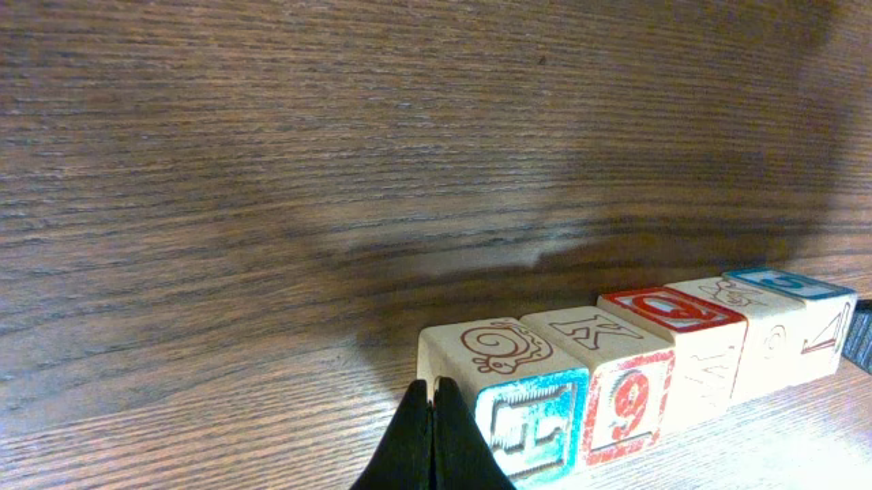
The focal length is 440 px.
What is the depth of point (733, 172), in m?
0.15
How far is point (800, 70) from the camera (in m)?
0.16
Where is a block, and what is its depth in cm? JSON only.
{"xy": [628, 358], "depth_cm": 10.4}
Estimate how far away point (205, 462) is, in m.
0.10
